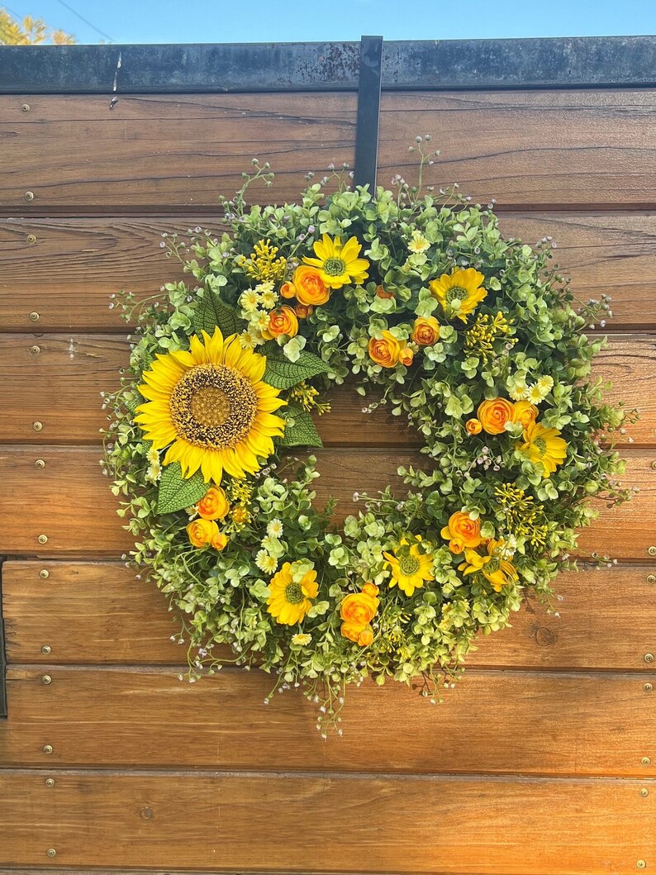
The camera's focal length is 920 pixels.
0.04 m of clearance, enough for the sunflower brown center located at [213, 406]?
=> no
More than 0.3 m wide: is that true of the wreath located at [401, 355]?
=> yes
